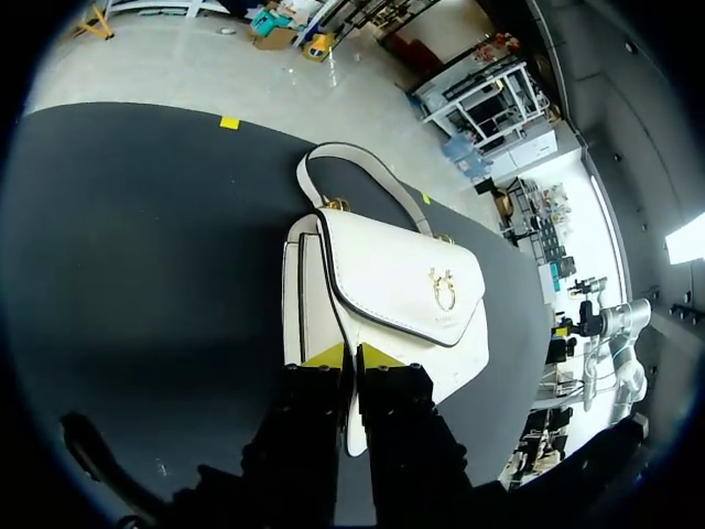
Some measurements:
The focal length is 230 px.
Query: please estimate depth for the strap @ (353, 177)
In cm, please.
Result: 24.0 cm
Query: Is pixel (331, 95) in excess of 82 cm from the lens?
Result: yes
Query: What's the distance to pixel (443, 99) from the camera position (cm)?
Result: 264.6 cm
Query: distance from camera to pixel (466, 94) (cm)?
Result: 230.4 cm
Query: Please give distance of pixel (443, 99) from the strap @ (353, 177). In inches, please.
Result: 141.9 in
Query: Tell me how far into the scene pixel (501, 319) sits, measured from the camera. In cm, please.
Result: 43.8 cm
